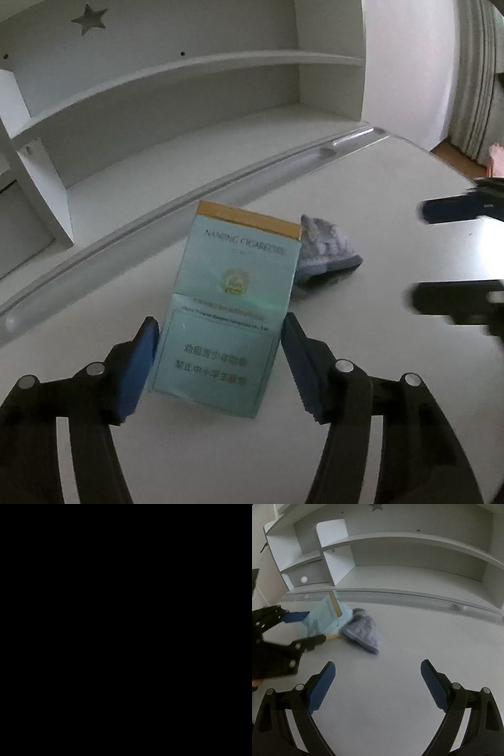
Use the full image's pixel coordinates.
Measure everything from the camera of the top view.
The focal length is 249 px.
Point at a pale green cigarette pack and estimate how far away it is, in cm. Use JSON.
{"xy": [228, 307], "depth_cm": 11.5}
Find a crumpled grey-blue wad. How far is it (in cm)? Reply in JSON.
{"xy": [327, 250], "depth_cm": 14.7}
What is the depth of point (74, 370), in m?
0.140
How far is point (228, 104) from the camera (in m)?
0.366
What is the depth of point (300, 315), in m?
0.151
